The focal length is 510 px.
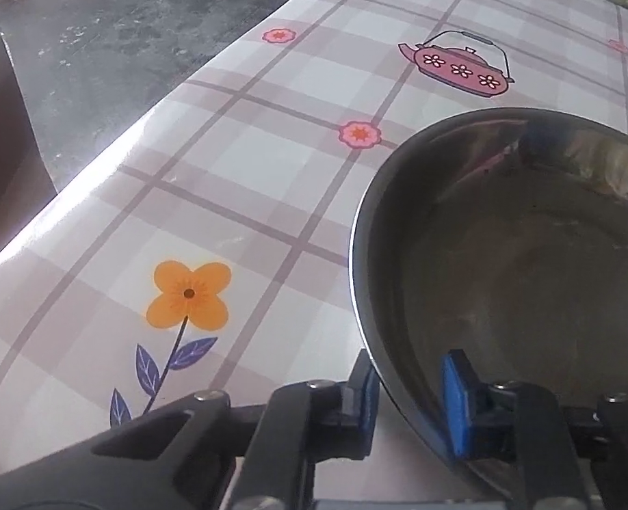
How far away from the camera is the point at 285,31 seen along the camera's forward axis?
1.018 feet

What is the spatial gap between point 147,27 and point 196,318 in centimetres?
122.8

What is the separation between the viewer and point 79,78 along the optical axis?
1.051 m

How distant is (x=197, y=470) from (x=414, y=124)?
223 millimetres

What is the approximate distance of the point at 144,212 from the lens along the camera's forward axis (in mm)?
213

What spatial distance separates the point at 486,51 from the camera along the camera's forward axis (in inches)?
12.49

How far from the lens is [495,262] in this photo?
167 millimetres

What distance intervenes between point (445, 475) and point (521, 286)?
0.229 ft

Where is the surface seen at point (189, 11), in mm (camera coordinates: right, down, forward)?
(-357, -636, 1228)

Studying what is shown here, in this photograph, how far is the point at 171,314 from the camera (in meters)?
0.185

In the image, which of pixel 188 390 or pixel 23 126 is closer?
pixel 188 390

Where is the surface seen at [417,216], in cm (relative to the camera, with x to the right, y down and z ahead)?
(3.5, -1.3, 17.2)

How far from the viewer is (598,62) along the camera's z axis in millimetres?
332

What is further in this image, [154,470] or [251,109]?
[251,109]

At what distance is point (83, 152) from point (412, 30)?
0.792 metres

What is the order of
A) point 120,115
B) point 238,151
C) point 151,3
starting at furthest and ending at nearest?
point 151,3, point 120,115, point 238,151

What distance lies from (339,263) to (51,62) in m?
1.213

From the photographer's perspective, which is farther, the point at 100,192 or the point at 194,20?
the point at 194,20

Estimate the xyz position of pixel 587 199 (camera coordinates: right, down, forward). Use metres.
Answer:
(0.104, -0.021, 0.175)

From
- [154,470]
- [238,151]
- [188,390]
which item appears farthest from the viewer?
[238,151]

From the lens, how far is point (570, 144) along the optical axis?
0.179 m

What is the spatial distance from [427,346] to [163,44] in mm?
1191

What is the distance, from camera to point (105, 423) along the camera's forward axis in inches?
6.19
